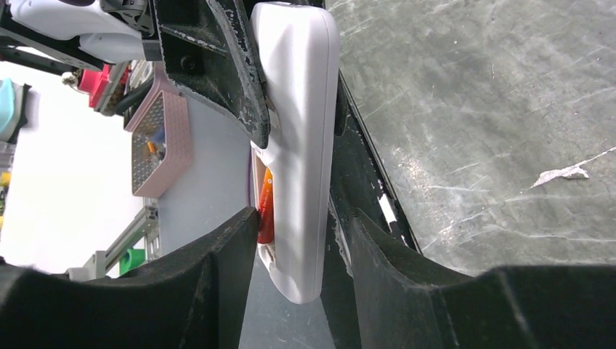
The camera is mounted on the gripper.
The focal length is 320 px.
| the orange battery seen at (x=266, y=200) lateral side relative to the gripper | Left |
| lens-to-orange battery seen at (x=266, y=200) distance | 0.139 m |
